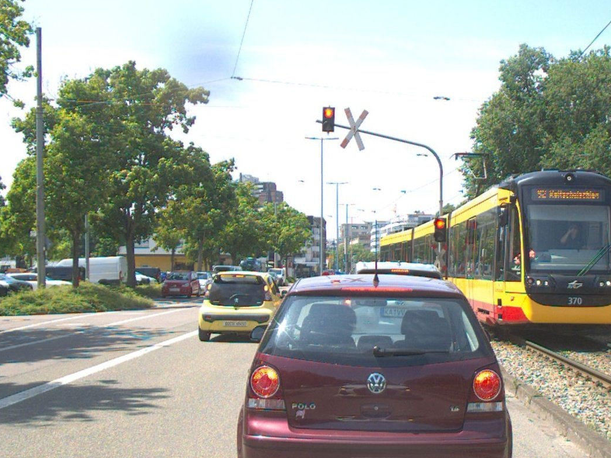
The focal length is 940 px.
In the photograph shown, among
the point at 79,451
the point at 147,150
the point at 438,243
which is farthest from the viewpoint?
the point at 147,150

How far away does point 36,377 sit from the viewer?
13365 mm

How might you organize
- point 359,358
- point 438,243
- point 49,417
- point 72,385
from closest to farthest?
point 359,358, point 49,417, point 72,385, point 438,243

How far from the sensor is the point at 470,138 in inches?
2948

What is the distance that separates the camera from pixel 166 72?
169 feet

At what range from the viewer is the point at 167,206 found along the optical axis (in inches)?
2488

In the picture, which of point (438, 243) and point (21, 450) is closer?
point (21, 450)

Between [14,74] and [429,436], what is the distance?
859 inches

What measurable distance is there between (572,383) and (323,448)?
8.74 m

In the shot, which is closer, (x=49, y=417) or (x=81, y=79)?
(x=49, y=417)

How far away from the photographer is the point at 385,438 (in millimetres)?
5023

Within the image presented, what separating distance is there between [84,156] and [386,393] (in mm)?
38421

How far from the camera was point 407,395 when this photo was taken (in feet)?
16.8

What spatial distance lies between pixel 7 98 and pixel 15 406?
1765 centimetres

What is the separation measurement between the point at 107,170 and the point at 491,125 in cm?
3700

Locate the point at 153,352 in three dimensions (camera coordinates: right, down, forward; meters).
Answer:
(-2.73, 2.13, 17.21)

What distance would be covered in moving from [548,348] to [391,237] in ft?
100

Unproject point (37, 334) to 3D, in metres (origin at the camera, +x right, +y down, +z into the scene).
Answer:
(-6.86, 2.59, 24.73)

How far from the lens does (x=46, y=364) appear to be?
15.6 meters

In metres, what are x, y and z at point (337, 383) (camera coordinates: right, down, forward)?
(0.18, 0.81, 5.13)

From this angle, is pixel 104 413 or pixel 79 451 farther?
pixel 104 413

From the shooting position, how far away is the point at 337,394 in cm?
513

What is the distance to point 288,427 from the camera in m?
5.16
